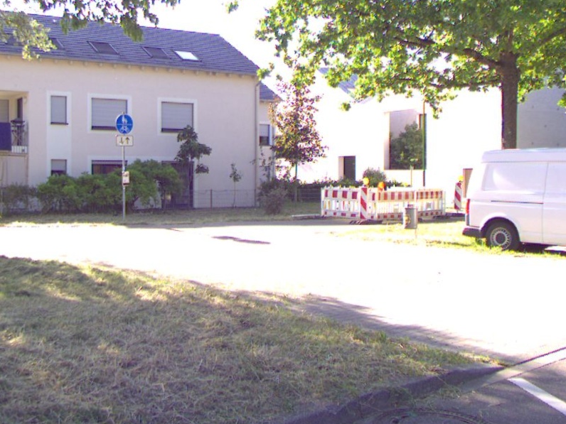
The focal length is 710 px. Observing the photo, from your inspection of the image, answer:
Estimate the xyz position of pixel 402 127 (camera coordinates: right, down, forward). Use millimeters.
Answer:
(9483, -6613, 58530)

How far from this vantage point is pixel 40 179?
30.9m

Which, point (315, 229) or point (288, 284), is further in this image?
point (315, 229)

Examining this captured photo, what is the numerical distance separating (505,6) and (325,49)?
30.3 feet

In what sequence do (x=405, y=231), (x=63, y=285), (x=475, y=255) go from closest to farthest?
(x=63, y=285)
(x=475, y=255)
(x=405, y=231)

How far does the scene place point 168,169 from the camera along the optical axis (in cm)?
3075

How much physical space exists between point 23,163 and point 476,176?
21573 millimetres

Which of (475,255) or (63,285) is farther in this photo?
(475,255)

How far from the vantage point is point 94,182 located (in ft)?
97.3

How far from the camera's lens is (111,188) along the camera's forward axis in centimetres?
2938

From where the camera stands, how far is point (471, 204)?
51.7ft

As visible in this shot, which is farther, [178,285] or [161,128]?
[161,128]

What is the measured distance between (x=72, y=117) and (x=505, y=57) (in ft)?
63.4

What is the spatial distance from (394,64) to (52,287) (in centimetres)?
1922

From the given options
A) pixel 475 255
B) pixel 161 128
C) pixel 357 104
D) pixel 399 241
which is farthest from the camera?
pixel 357 104

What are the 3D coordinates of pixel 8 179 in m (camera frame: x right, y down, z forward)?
(-12.20, -1.38, 30.12)

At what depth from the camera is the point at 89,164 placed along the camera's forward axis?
32.2 m

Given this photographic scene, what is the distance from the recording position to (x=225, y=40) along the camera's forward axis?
40.0 meters

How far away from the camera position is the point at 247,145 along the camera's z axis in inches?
1472

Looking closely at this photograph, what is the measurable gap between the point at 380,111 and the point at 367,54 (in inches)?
1399

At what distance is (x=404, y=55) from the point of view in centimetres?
2549

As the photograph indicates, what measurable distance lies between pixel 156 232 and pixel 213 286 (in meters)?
8.34

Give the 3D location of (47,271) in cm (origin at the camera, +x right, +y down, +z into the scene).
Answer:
(-323, 80, 939)
